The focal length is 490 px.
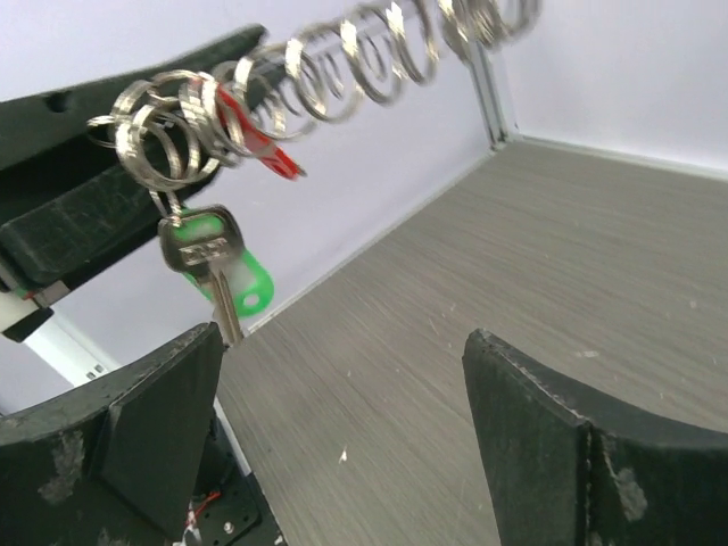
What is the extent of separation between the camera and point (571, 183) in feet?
2.544

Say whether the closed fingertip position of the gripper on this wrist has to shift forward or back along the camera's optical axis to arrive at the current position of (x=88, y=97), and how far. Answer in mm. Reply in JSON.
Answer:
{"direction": "forward", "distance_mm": 24}

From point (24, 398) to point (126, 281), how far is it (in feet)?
0.768

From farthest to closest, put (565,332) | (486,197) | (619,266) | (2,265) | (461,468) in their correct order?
(486,197) > (619,266) > (565,332) > (461,468) > (2,265)

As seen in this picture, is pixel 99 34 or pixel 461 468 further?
pixel 99 34

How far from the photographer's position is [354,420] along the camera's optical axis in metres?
0.593

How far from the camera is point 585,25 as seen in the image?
72.9 centimetres

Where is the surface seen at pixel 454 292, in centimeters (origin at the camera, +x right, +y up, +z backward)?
(12.6, -2.8, -69.4)

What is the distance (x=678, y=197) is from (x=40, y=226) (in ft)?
2.398

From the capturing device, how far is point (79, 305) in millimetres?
744

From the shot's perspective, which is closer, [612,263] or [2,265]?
[2,265]

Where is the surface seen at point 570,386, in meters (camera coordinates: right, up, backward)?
(0.040, -0.022, -0.097)

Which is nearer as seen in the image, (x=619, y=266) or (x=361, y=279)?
(x=619, y=266)

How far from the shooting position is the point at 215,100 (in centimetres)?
17.0

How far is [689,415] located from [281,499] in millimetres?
421

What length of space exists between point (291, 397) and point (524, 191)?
49.1cm

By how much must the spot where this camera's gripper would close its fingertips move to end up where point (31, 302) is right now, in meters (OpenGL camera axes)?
(-0.115, 0.009, -0.028)

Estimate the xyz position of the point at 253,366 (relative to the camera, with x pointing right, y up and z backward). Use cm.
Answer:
(-17.0, -14.4, -75.0)

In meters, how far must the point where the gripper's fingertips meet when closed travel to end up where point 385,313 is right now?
0.573

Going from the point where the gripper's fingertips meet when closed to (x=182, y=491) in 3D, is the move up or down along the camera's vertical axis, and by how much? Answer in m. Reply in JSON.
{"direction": "down", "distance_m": 0.032}

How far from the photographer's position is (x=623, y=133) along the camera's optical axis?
78.8cm

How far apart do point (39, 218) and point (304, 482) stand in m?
0.471

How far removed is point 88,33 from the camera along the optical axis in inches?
24.74

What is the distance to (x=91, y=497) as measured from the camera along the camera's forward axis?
0.241 ft

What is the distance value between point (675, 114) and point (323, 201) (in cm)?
55.1

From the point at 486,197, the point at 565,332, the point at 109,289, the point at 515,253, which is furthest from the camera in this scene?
the point at 486,197

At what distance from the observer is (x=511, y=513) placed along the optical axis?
106 mm
